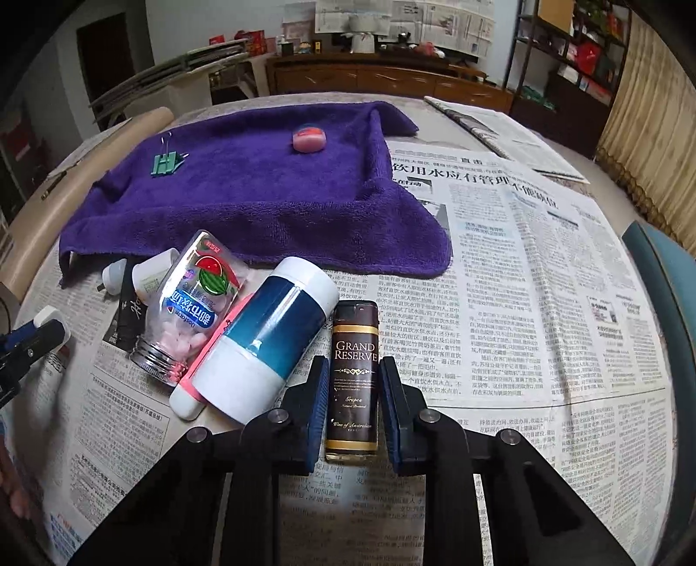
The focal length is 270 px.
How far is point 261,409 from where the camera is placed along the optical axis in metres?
0.10

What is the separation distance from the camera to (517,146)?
0.947 ft

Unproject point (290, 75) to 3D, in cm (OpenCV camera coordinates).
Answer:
(-45.2, -159.8, 139.4)

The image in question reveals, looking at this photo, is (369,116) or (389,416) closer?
(389,416)

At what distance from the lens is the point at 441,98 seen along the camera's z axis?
1444 mm

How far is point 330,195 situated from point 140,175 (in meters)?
0.27

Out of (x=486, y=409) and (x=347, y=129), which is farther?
(x=347, y=129)

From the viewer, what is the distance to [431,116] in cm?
32.9

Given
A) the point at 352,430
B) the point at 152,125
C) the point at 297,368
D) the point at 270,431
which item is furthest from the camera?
the point at 152,125

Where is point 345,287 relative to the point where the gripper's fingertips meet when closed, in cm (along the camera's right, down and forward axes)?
(-0.6, -4.2, 2.3)

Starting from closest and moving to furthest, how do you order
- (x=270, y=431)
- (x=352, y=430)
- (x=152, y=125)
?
(x=270, y=431), (x=352, y=430), (x=152, y=125)

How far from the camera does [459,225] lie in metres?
0.18

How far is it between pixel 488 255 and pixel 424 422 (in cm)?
13.5

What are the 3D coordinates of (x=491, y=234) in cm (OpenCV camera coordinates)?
(10.4, -4.8, 18.0)

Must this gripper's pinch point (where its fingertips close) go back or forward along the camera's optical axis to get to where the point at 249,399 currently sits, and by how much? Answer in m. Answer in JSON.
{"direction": "back", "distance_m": 0.034}

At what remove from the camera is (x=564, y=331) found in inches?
5.26

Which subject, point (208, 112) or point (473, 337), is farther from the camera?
point (208, 112)

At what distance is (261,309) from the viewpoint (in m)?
0.11

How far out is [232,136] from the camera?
0.26 metres

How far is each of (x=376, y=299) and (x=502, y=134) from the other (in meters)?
0.37

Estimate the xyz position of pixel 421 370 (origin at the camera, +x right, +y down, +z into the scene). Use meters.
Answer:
(0.034, 0.036, 0.126)

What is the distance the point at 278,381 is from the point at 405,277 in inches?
3.65

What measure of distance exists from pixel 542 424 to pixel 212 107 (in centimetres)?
69.3

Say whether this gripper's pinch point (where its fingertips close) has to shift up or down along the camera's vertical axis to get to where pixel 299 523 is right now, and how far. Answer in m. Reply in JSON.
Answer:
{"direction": "down", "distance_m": 0.062}

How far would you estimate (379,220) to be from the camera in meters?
0.14

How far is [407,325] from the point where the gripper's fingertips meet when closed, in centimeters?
3.7

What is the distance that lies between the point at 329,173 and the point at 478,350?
179 millimetres
